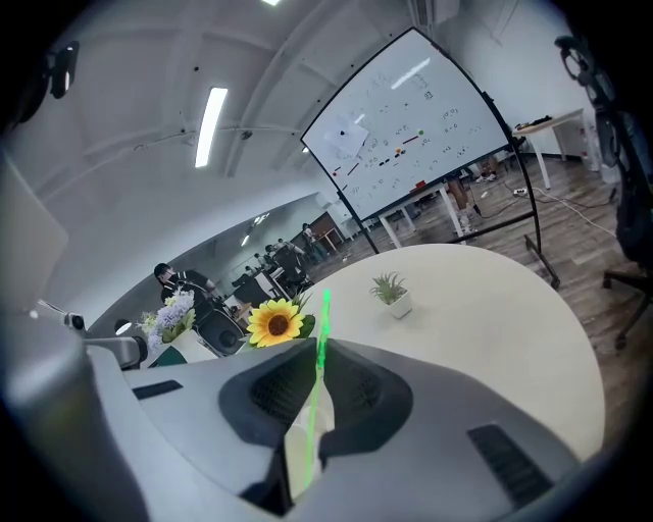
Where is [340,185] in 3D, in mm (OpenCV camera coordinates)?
(128, -627, 1151)

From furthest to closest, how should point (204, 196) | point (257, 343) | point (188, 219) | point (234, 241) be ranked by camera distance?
point (234, 241) > point (204, 196) > point (188, 219) > point (257, 343)

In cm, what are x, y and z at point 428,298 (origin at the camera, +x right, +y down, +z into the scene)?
(21.6, 7.3, 28.1)

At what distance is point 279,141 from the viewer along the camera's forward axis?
2.997 m

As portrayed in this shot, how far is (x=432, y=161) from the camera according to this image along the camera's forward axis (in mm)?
702

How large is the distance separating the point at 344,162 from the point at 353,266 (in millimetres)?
834

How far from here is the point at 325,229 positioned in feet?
15.200

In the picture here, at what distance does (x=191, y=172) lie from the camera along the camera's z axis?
218.7cm

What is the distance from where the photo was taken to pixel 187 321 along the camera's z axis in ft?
1.102

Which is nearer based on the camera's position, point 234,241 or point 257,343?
point 257,343

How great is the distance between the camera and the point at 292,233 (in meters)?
4.662

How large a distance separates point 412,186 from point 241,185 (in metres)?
3.530

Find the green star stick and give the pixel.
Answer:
[324,328]

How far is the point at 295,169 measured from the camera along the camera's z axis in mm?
4254

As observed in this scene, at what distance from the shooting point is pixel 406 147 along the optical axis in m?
0.739

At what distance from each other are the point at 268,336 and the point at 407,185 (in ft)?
3.610

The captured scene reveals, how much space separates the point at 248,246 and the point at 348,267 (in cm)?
448.0

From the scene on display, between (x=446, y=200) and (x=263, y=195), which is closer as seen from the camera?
(x=446, y=200)
